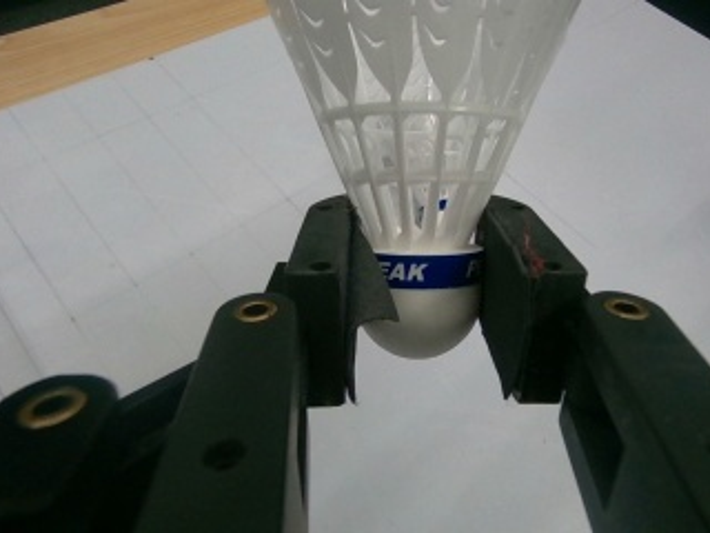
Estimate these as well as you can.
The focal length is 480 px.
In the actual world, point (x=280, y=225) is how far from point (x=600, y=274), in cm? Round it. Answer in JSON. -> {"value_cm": 18}
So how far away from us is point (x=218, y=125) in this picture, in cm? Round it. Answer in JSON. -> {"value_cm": 30}
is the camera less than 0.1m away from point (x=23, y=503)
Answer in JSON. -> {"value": true}
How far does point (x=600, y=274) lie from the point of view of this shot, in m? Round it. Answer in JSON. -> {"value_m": 0.26}
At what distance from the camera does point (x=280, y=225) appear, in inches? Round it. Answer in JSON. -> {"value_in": 10}
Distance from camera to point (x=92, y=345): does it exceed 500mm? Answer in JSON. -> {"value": false}
